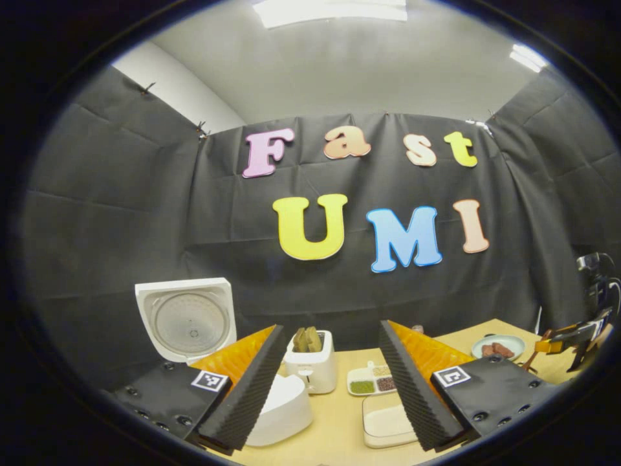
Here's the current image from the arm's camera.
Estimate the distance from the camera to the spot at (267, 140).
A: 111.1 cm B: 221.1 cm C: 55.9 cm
A: 111.1 cm
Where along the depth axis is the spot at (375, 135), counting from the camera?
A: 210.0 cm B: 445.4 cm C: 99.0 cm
C: 99.0 cm
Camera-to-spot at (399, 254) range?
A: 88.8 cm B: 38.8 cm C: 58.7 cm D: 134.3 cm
A: 88.8 cm
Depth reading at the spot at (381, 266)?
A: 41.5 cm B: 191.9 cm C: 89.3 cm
C: 89.3 cm
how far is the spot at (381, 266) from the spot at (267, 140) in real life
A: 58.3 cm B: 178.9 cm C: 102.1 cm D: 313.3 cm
C: 102.1 cm
